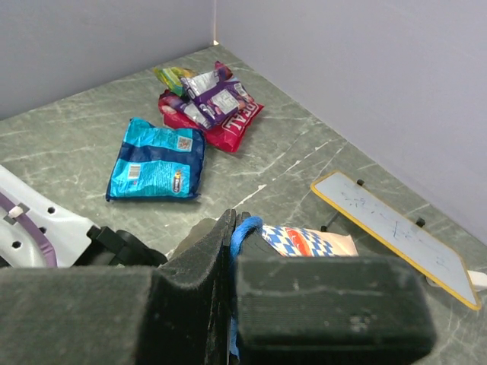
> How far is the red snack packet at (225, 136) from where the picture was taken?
I'd estimate 67.4cm.
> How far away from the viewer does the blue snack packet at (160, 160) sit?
The depth is 59.6cm.
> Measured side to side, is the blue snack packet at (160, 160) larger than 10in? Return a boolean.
False
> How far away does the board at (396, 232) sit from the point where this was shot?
Its depth is about 51.4cm.
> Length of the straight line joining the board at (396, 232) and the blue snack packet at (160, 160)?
It's about 45.9cm.
